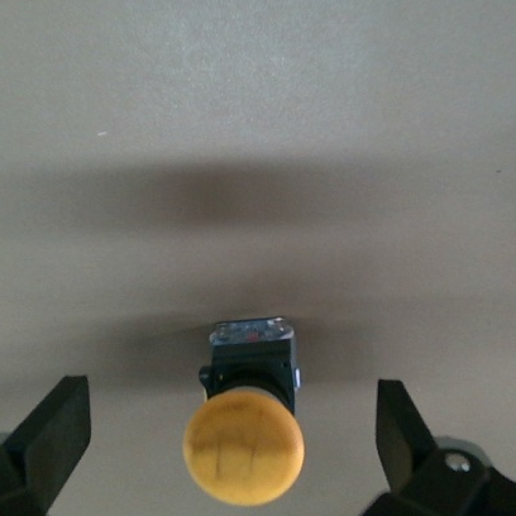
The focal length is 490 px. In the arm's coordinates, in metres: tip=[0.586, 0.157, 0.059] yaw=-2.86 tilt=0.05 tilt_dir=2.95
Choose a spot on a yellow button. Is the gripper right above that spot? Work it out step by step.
Yellow button: at (243, 449)
Going straight down, the gripper lands at: (237, 392)
Gap right in the picture ~ 0.001 m
Gap up in the picture ~ -0.011 m
Picture right, in the arm's axes = (cos(yaw), sin(yaw)) = (cos(-2.86), sin(-2.86)) = (-0.961, -0.278)
Picture up, in the arm's axes = (-sin(yaw), cos(yaw)) = (0.278, -0.961)
Move = gap right * picture right + gap up * picture up = 0.001 * (-0.961, -0.278) + (-0.011) * (0.278, -0.961) = (-0.004, 0.010) m
New position = tip + move = (0.586, 0.157) + (-0.004, 0.010) = (0.582, 0.167) m
Length of the move = sqrt((-0.004)**2 + 0.010**2) = 0.011 m
Lined up (within 0.02 m)? 0.011 < 0.02, so yes
